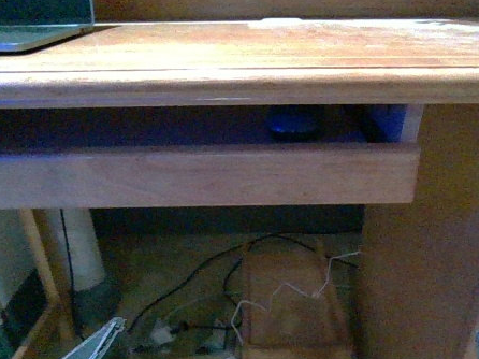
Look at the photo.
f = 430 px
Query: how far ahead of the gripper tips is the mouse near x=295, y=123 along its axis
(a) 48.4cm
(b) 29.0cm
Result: b
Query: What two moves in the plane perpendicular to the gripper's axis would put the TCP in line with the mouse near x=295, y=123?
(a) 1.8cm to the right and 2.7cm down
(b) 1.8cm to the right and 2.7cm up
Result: a
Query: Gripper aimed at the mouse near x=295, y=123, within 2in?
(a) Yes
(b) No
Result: a
